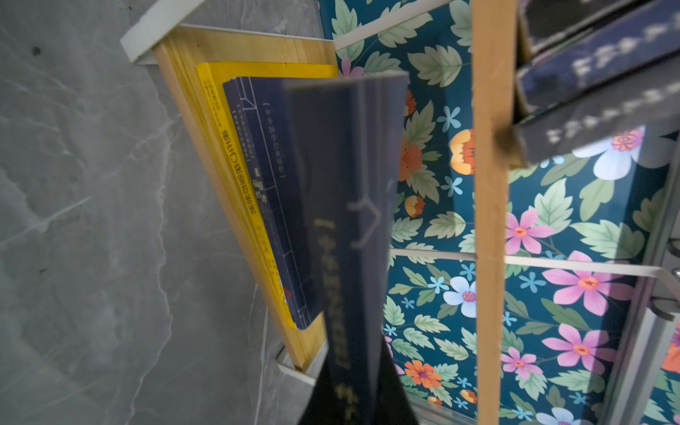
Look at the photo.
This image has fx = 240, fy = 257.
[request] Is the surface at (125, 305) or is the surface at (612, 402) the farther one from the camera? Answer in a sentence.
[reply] I think the surface at (612, 402).
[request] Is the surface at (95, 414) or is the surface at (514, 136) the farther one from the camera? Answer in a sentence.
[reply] I think the surface at (95, 414).
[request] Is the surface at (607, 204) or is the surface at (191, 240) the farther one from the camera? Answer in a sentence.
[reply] I think the surface at (607, 204).
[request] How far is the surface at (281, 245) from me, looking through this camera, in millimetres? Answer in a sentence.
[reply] I'd estimate 178 mm.
